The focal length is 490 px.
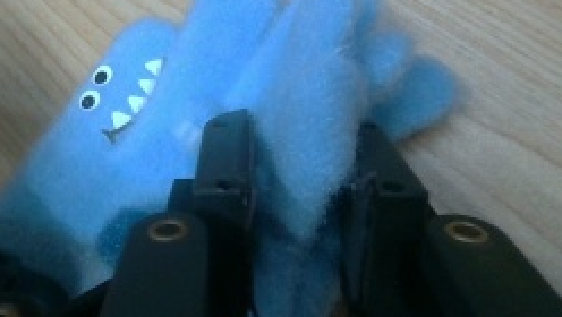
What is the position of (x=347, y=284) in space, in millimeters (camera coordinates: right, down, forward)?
(10, 20, 81)

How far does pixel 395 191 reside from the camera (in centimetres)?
7.2

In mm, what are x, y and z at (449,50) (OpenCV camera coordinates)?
(40, -26, 121)

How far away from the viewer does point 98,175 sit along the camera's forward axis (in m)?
0.096

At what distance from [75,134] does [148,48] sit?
2.5 cm

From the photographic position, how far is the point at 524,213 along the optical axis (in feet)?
0.348

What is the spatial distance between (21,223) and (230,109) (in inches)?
1.90

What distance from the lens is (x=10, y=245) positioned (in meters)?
0.095

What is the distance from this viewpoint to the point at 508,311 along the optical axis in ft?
0.188

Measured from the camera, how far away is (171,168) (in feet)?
0.309

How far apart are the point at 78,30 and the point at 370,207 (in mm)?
112

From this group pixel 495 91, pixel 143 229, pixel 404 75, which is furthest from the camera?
pixel 495 91

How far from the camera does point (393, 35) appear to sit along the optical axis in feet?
0.314

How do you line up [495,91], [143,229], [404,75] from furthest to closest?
[495,91]
[404,75]
[143,229]

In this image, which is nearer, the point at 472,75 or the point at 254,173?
the point at 254,173

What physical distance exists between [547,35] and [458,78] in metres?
0.023

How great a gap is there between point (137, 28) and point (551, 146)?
0.318ft

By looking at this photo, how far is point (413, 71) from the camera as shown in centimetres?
9.8

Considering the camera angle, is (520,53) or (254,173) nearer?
(254,173)

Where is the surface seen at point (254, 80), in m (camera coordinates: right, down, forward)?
(-0.005, -0.015, 0.093)

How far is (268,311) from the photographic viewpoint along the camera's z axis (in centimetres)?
7.9

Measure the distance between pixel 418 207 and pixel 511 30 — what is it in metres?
0.071

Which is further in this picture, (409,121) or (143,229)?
(409,121)
